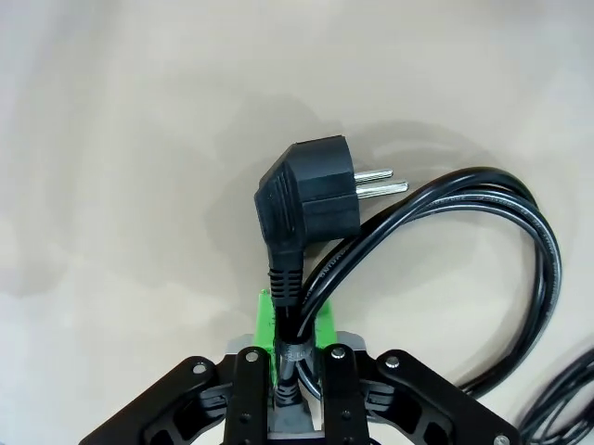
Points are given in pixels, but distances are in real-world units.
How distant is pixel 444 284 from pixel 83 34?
0.207m

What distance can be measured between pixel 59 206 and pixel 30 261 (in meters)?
0.046

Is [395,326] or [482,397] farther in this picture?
[482,397]

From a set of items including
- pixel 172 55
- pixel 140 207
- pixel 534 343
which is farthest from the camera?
pixel 534 343

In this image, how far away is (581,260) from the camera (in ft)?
0.503

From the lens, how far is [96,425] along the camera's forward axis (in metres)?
0.193

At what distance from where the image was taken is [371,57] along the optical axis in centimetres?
12.0

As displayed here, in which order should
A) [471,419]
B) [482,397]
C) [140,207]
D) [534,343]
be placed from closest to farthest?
[471,419] → [140,207] → [534,343] → [482,397]

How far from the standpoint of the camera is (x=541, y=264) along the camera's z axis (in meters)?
0.150

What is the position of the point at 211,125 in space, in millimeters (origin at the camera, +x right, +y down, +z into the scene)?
(-34, -41, 128)

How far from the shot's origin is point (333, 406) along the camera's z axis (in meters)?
0.082

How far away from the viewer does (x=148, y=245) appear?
14.4 cm

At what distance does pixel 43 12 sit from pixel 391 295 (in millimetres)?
223

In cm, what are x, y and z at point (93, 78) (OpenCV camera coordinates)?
(-8.9, -6.6, 11.8)

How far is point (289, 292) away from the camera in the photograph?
0.131m

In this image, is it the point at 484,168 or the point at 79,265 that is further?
the point at 79,265

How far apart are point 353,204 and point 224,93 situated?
0.067 metres

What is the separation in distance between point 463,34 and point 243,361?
0.156m

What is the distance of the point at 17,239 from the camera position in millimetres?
142

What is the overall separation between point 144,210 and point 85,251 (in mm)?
43

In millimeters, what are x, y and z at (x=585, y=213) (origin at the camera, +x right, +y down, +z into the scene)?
(167, -9, 143)

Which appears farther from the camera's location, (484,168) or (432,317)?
(432,317)

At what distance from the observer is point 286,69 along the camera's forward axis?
0.398 ft
